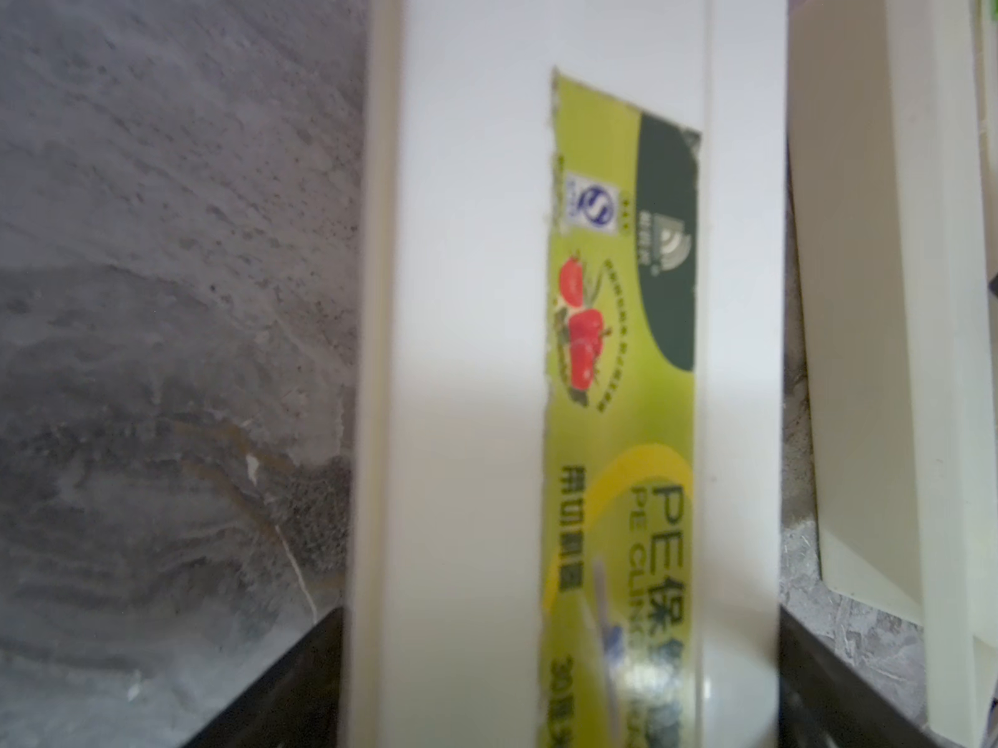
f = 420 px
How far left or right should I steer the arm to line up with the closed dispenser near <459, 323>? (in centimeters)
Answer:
For the closed dispenser near <459, 323>: 1.4 centimeters to the left.
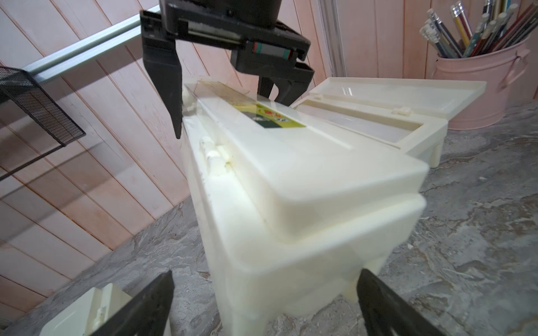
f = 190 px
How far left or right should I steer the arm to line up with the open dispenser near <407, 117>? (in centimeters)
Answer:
For the open dispenser near <407, 117>: 21.7 centimeters to the right.
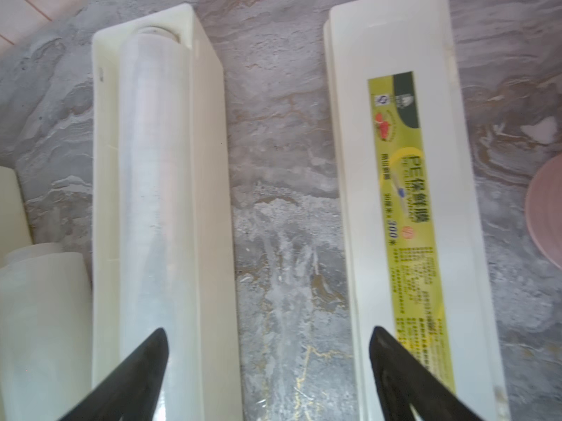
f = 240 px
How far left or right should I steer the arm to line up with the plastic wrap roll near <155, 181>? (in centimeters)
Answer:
For the plastic wrap roll near <155, 181>: 8.2 centimeters to the left.
